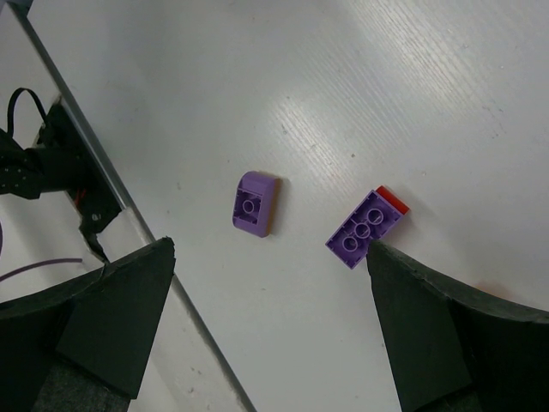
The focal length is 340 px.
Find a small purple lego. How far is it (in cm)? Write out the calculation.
Location: (258, 189)
Opposite edges: (249, 232), (261, 173)
Size in the image = sqrt((261 - 249)^2 + (232 - 173)^2) = 60 px
Actual size ≈ 6.1 cm
Depth = focal length * actual size / size in the image = 340 * 6.1 / 60 = 34.6 cm
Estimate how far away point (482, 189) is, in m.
0.265
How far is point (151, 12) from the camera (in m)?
0.401
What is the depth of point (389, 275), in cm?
11.9
